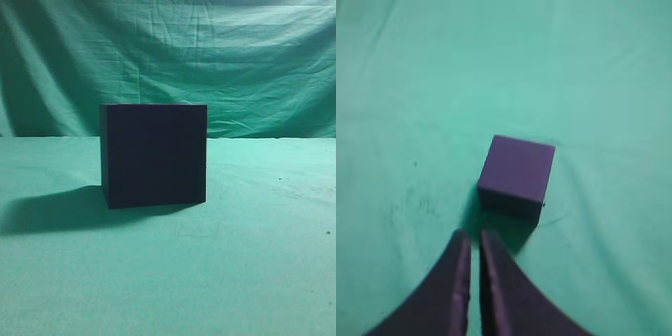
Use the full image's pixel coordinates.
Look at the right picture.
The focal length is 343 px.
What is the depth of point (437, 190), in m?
0.342
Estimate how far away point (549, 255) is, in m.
0.300
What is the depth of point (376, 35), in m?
0.474
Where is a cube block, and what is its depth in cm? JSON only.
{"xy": [517, 175], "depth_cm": 28.2}
